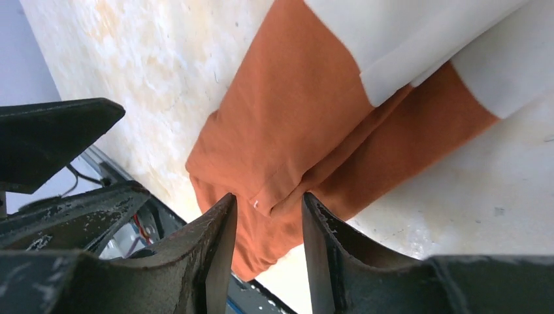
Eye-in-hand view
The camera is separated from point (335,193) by 131 millimeters.
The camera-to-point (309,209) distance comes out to 120 millimeters.
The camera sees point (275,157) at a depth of 137 millimeters.
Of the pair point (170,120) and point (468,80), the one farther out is point (170,120).
